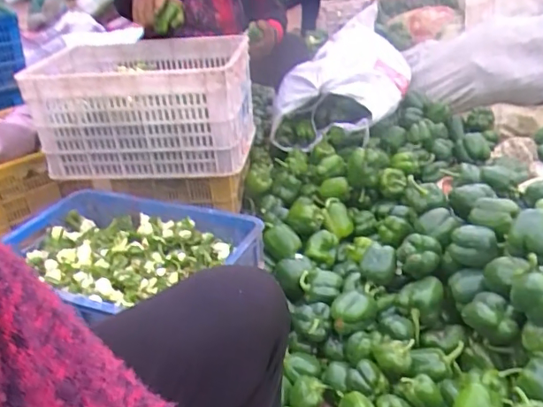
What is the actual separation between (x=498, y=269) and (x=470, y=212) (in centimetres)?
18.4

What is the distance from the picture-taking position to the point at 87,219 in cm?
121.5

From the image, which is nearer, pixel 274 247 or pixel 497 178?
pixel 497 178

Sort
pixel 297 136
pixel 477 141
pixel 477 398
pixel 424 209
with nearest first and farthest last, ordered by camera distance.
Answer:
pixel 477 398
pixel 424 209
pixel 477 141
pixel 297 136

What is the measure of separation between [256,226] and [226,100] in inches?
12.16

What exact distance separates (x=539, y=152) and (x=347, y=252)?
0.633 metres

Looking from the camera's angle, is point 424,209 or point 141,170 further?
point 141,170

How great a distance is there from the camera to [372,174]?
4.528ft

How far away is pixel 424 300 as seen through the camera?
0.975 meters

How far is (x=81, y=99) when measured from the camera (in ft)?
3.931

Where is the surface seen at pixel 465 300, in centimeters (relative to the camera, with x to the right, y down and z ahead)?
(36.6, 18.2, 94.5)

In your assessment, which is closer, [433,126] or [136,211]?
[136,211]

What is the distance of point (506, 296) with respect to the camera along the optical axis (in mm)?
851

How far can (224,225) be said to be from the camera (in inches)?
43.13

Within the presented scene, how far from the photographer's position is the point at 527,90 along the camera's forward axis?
1.654 metres

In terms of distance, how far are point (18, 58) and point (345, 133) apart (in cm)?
136.7

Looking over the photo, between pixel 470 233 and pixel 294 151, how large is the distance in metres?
0.798

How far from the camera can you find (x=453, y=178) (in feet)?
4.481

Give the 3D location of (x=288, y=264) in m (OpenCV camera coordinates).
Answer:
(0.039, 0.140, 1.146)

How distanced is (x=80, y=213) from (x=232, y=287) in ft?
2.713

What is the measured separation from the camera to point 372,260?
1069 millimetres

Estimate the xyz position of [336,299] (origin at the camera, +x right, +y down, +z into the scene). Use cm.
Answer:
(13.2, 19.4, 101.6)

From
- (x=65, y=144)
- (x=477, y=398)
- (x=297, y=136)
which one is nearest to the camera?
(x=477, y=398)
